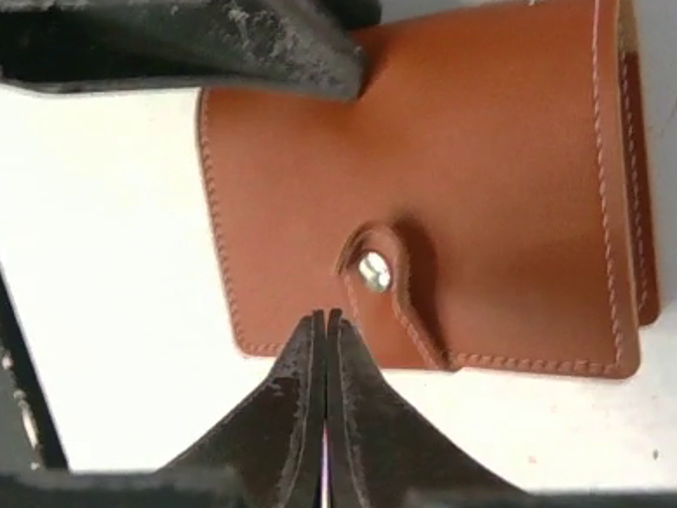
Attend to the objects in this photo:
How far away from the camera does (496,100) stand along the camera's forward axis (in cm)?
14.5

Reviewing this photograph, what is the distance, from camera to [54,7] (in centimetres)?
15.3

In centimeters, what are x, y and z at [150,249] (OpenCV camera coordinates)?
(-6.2, -0.1, 24.7)

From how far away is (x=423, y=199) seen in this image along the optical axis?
0.16m

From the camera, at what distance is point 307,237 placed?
6.99 inches

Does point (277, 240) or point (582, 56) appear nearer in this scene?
point (582, 56)

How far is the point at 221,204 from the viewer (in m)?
0.19

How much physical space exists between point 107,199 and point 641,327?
0.17 metres

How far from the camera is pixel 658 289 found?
0.515ft

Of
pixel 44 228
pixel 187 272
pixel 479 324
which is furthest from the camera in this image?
pixel 44 228

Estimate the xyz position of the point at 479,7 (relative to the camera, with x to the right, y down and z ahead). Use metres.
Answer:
(0.029, -0.051, 0.155)

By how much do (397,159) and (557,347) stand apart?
5.1 centimetres

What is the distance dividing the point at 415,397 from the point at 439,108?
85 millimetres

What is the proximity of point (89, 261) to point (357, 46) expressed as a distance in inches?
5.88

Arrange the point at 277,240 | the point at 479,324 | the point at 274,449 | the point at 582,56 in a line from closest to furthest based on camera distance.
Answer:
the point at 274,449
the point at 582,56
the point at 479,324
the point at 277,240

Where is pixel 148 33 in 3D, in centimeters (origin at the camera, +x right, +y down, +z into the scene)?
(-4.0, -4.7, 15.9)

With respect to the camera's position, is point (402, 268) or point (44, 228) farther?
point (44, 228)

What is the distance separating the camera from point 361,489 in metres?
0.07

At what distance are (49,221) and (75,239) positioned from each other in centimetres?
1.5

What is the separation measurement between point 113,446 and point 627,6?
23.6cm

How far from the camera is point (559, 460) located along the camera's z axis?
7.25 inches

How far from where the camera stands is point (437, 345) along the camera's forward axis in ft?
0.53

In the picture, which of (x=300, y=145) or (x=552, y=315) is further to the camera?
(x=300, y=145)
